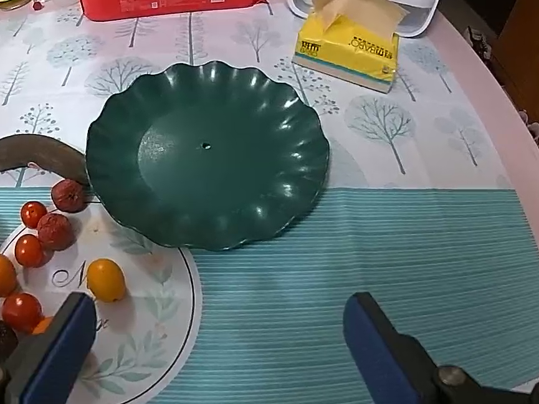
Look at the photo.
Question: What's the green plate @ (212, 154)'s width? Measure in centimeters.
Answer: 23.7 centimeters.

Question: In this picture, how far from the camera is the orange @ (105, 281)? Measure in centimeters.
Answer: 28.4 centimeters.

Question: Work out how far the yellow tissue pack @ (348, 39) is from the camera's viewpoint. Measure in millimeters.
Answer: 436 millimeters.

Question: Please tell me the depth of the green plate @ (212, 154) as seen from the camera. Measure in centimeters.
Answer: 38.3 centimeters.

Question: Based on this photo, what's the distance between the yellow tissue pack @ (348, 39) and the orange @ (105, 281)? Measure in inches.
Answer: 15.6 inches.

